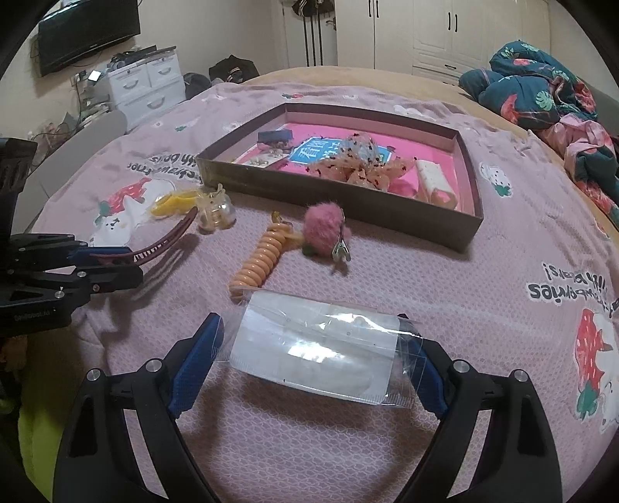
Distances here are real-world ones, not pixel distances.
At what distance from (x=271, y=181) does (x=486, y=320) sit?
0.712 ft

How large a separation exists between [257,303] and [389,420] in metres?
0.094

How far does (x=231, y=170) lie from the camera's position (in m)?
0.226

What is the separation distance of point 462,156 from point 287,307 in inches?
11.70

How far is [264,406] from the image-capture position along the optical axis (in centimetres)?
11.0

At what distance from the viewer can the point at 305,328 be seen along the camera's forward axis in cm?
9.9

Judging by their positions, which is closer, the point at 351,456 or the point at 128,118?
the point at 351,456

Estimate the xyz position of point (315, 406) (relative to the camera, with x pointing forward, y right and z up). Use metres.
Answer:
(0.109, 0.004, -0.082)

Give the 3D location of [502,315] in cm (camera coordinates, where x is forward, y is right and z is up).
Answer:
(12.9, 14.6, -4.6)

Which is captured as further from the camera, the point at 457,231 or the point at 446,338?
the point at 457,231

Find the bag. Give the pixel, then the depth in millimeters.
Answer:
(321, 348), 94 millimeters

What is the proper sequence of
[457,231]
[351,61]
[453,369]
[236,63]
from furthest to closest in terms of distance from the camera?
[351,61] > [236,63] > [457,231] > [453,369]

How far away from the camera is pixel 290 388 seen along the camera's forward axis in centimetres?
11.7

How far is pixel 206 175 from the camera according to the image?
0.826 ft

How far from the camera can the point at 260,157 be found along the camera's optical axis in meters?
0.266

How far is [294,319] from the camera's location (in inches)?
4.01

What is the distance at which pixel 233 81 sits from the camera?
1647mm

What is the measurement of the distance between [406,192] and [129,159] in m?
0.502
